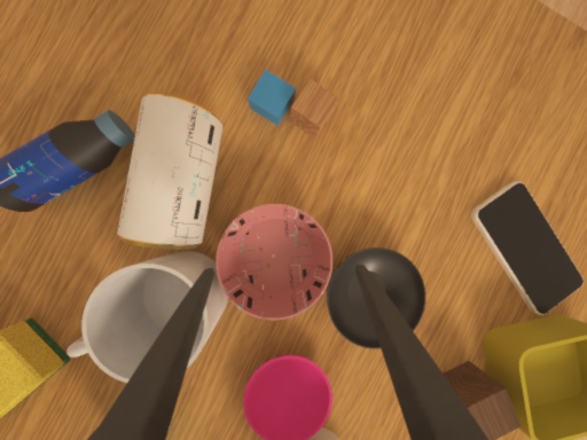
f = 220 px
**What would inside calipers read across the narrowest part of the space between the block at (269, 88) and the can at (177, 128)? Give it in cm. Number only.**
4

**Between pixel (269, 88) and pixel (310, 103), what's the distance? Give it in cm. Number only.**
5

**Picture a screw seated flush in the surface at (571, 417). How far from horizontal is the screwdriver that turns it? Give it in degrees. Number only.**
0

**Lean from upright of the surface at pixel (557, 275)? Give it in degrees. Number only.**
90

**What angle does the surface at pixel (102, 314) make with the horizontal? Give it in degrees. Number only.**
90

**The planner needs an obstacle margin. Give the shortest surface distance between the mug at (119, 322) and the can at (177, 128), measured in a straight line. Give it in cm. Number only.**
1

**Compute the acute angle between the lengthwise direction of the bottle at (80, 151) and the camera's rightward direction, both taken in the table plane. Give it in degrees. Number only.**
32

